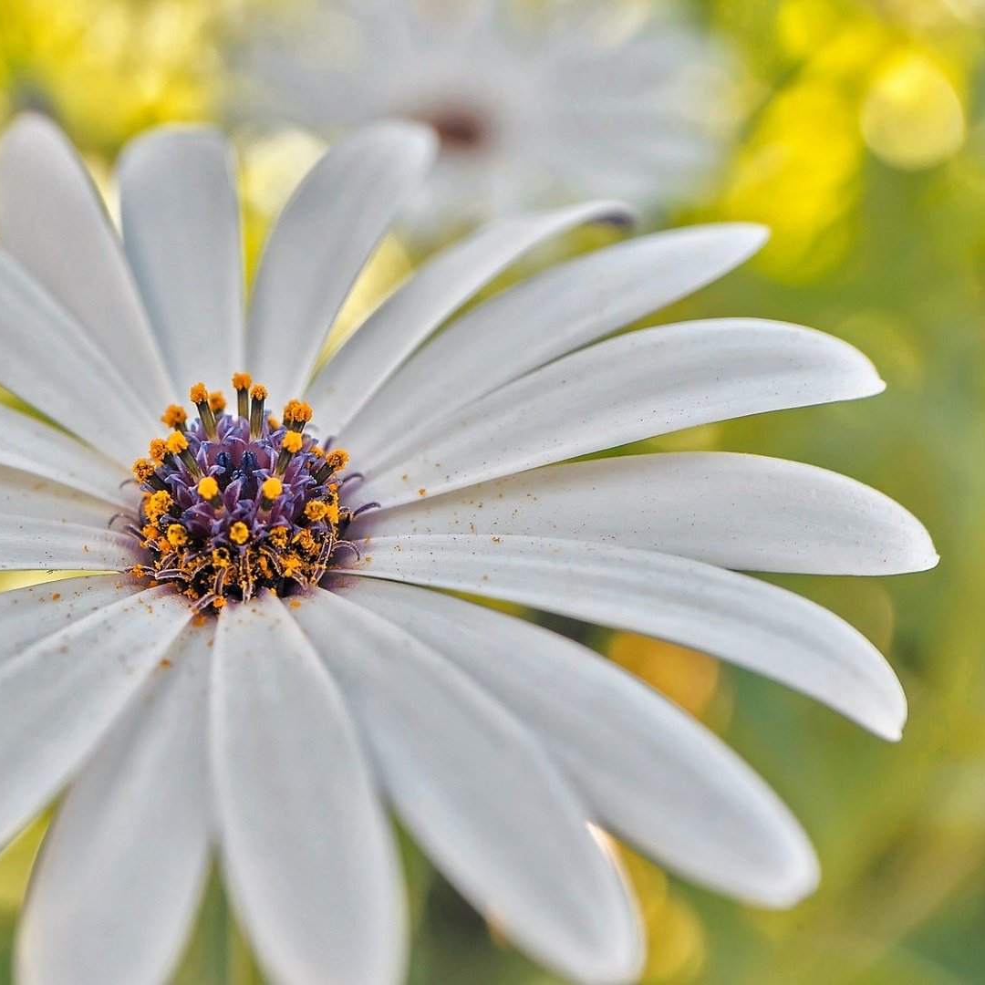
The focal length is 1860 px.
1. how wide the flower disc floret at (x=240, y=498) is? Measure in inches.
Maybe 0.5 inches.
2. How long is it, the white petal at (x=688, y=511)? Measure in inches.
close to 1.0 inches
